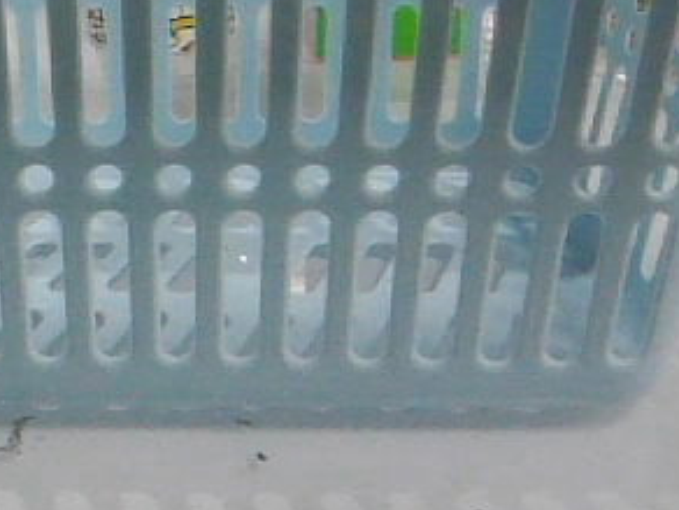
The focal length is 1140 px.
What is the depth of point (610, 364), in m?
0.345
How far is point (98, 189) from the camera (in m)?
0.317
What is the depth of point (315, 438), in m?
0.355
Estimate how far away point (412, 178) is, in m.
0.312
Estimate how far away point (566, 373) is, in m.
0.345
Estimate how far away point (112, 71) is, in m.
0.301
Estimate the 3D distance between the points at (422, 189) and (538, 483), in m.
0.098
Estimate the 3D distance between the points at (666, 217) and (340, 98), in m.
0.103
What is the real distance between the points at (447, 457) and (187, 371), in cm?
8.3
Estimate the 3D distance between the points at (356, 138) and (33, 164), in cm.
8.8
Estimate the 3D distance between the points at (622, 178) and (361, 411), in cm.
11.1
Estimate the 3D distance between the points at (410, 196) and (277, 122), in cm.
4.3
